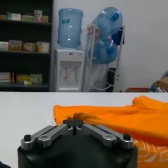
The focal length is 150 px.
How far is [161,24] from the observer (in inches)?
87.95

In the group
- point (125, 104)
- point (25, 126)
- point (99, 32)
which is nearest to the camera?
point (25, 126)

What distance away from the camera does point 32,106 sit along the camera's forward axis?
0.492 metres

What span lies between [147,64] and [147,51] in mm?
198

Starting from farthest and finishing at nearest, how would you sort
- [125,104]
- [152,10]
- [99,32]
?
[152,10] → [99,32] → [125,104]

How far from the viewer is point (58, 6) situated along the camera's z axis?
70.24 inches

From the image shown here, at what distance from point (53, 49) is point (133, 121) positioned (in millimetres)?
1585

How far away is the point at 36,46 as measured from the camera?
170.0 cm

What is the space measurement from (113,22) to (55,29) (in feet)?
2.324

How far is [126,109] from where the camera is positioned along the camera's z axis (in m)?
0.536

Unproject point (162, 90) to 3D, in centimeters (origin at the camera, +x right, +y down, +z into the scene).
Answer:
(104.2, 8.4, 215.3)

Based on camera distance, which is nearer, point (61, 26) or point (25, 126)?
point (25, 126)

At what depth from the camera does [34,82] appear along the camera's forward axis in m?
1.774

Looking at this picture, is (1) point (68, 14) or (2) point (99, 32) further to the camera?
(2) point (99, 32)

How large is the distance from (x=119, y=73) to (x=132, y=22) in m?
0.714

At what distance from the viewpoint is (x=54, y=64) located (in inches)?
66.47

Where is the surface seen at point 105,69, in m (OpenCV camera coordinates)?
(0.292, -0.209, 2.184)

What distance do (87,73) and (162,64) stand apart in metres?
1.198

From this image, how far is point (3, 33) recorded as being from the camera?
167.1 cm

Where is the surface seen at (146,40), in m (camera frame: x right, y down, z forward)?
(0.872, -0.610, 2.246)

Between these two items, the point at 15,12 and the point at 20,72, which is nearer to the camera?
the point at 15,12

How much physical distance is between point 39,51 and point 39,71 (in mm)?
318

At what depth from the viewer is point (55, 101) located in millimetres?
553
